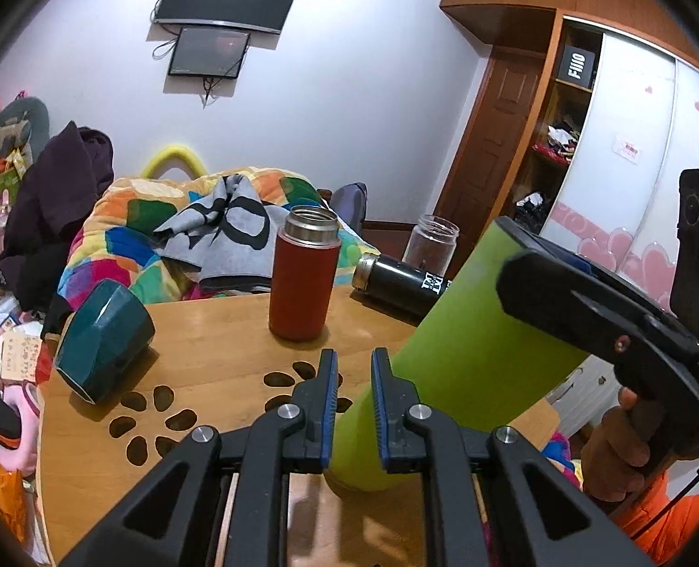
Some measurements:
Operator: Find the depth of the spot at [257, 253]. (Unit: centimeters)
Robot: 47.4 cm
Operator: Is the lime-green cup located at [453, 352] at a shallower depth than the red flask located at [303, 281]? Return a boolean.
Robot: True
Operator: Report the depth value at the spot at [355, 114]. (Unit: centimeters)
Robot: 168.9 cm
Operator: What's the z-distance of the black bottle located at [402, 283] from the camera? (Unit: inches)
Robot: 13.8 in
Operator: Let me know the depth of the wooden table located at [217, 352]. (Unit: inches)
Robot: 9.6 in
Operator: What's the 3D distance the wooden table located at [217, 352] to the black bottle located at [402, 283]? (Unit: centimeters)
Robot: 22.8 cm
